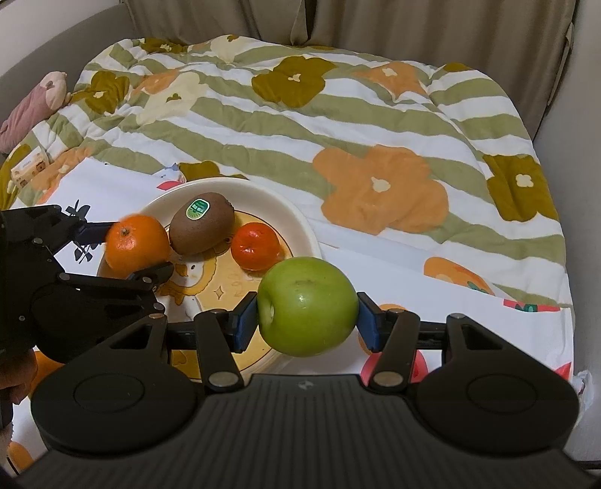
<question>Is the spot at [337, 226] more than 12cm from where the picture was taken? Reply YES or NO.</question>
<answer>YES</answer>
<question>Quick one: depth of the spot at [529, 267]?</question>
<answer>36.0cm</answer>
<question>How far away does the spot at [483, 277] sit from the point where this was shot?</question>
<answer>38.2cm</answer>
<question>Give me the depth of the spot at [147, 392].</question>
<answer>4.7cm</answer>
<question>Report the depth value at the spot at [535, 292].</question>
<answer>33.2cm</answer>
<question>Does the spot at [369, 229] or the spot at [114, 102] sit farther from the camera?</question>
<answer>The spot at [114, 102]</answer>
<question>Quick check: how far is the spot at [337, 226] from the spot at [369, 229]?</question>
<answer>20.2cm</answer>
